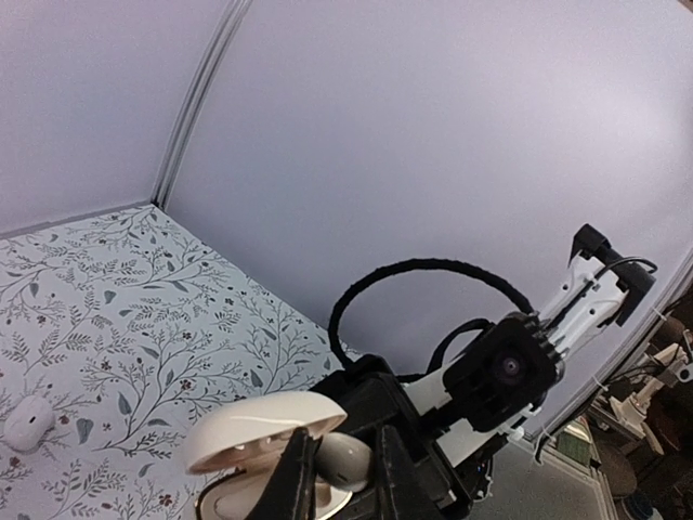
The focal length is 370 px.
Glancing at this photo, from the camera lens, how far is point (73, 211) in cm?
56.7

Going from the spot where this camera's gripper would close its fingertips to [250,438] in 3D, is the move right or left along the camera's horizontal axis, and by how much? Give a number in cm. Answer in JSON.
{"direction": "left", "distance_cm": 2.3}

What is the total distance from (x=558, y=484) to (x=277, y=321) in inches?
26.19

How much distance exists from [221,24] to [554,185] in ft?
2.37

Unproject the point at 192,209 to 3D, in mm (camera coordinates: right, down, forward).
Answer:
(-346, -104, 794)

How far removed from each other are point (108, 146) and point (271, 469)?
0.70m

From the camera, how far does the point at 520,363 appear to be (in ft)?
0.44

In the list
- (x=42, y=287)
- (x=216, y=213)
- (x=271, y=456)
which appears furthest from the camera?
(x=216, y=213)

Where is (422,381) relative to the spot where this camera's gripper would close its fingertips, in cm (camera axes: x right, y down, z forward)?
(4.1, 1.5, 9.0)

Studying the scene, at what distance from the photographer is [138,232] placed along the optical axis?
63.9 cm

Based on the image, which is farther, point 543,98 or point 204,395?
point 543,98

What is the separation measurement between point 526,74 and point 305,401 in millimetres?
639

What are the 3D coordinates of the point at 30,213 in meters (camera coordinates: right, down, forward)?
(-0.537, -0.071, 0.475)

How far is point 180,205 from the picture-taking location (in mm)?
801

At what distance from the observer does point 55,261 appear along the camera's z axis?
17.89 inches

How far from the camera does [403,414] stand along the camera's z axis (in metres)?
0.16

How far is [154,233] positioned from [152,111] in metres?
0.25

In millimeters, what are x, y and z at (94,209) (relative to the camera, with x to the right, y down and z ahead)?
(-495, -91, 619)

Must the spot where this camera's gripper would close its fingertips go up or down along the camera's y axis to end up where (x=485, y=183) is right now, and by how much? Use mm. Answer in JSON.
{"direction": "up", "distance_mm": 174}

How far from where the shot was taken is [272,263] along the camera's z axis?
75.7 centimetres

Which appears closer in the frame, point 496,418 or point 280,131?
point 496,418

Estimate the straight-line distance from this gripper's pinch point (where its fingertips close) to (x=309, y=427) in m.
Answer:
0.01

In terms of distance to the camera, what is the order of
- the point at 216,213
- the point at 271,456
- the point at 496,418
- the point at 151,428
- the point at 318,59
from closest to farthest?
the point at 271,456 < the point at 496,418 < the point at 151,428 < the point at 318,59 < the point at 216,213

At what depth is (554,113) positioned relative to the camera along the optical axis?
527 millimetres

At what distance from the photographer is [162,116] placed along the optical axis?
0.67 meters

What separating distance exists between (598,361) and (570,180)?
363 mm

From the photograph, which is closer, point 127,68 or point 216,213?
point 127,68
